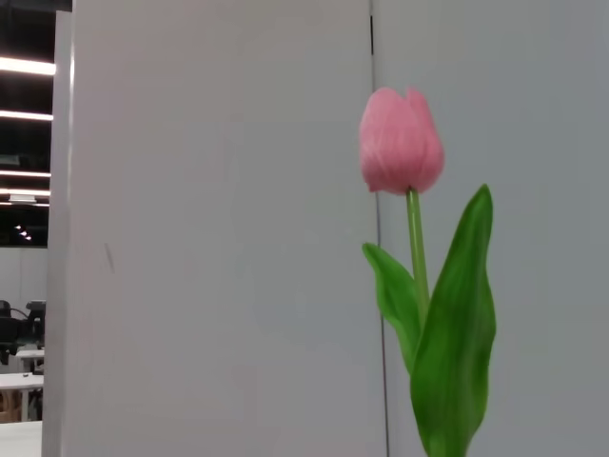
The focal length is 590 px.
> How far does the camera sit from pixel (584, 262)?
I'd say 0.551 m.
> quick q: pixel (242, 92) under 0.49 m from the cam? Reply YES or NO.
NO
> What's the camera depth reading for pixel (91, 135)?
Its depth is about 0.663 m.
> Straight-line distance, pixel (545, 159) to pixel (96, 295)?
Approximately 0.492 m.
